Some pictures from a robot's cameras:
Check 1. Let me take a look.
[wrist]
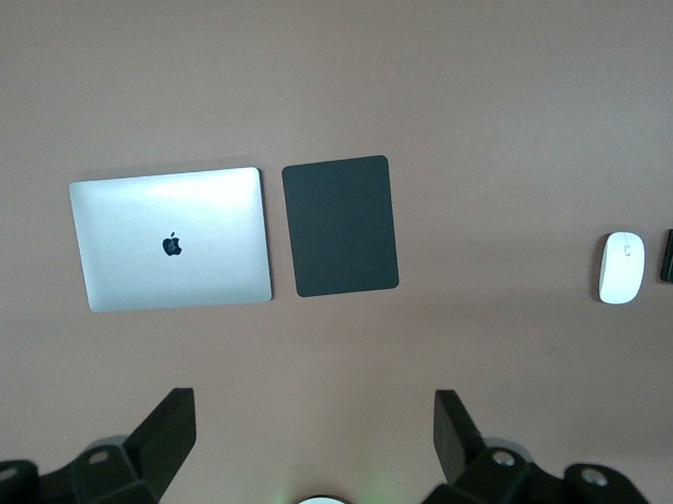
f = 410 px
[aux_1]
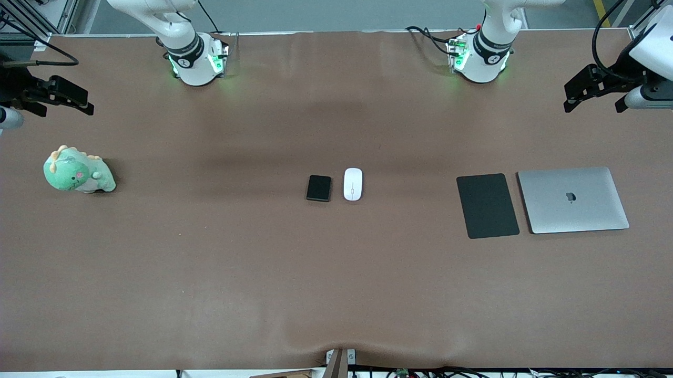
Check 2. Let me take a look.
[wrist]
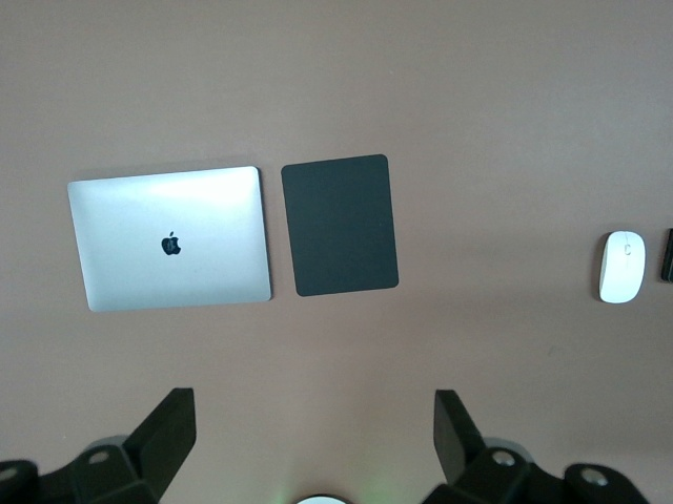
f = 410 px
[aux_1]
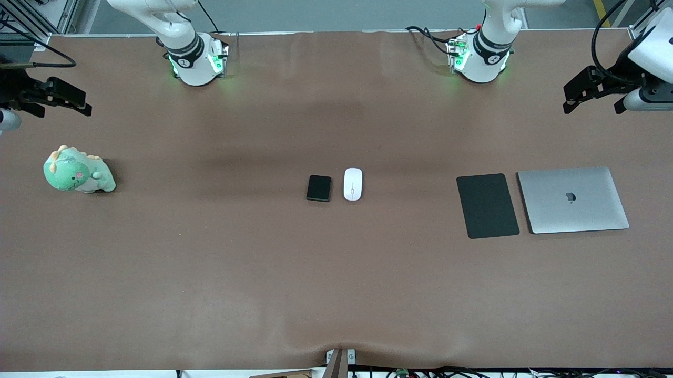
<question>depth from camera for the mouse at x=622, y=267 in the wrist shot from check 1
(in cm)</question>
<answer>approximately 61.5 cm</answer>
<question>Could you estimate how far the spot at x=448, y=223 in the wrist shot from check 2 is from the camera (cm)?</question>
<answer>approximately 63.4 cm</answer>
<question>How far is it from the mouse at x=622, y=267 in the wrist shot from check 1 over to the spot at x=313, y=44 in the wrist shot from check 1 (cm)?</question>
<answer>approximately 57.6 cm</answer>
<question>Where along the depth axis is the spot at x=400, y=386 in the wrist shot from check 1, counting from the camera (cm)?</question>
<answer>approximately 67.9 cm</answer>
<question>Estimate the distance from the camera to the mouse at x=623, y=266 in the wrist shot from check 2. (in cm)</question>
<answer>approximately 61.3 cm</answer>
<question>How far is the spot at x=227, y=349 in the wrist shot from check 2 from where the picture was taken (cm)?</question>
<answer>approximately 67.6 cm</answer>
